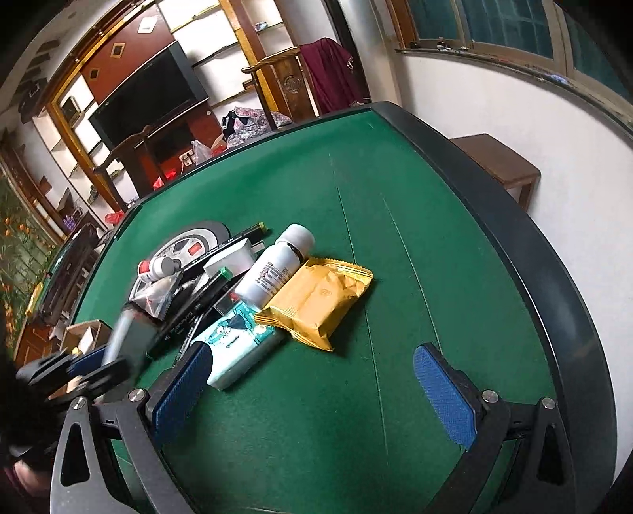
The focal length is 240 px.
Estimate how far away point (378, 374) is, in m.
0.158
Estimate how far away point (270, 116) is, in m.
1.075
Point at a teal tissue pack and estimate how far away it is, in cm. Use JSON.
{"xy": [237, 348], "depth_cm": 18.6}
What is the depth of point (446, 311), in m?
0.168
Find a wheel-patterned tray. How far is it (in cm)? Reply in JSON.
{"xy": [198, 245], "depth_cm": 33.4}
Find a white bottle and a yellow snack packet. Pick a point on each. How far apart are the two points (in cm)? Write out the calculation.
White bottle: at (277, 265), depth ≈ 19.7 cm
Yellow snack packet: at (317, 301), depth ≈ 17.9 cm
Gap across the image ≈ 4.2 cm
Depth gap = 19.7 − 17.9 = 1.8 cm
Straight-line distance = √(gap across the image² + depth gap²) = √(4.2² + 1.8²) = 4.6 cm
